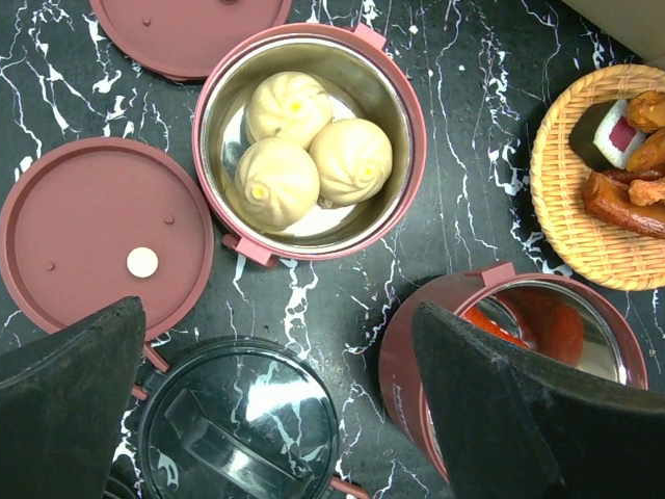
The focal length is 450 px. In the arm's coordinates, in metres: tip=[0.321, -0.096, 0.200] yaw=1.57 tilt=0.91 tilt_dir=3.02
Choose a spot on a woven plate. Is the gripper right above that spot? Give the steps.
Woven plate: pixel (623, 260)
Spot straight below the gripper: (243, 283)
Offset right in the picture ~ 0.303 m
Offset up in the picture ~ 0.017 m
Picture right, in the arm's axes = (cos(yaw), sin(yaw)) = (cos(1.57), sin(1.57)) = (0.001, 1.000)
Picture up, in the arm's axes = (-sin(yaw), cos(yaw)) = (-1.000, 0.001)
Move = offset right * picture right + offset up * picture up = 0.303 * (0.001, 1.000) + 0.017 * (-1.000, 0.001) = (-0.017, 0.303) m
Target = tip + move = (0.321, -0.096) + (-0.017, 0.303) = (0.304, 0.207) m
Distance to move = sqrt((-0.017)**2 + 0.303**2) = 0.303 m
Lined up (within 0.02 m)? 0.303 >= 0.02, so no
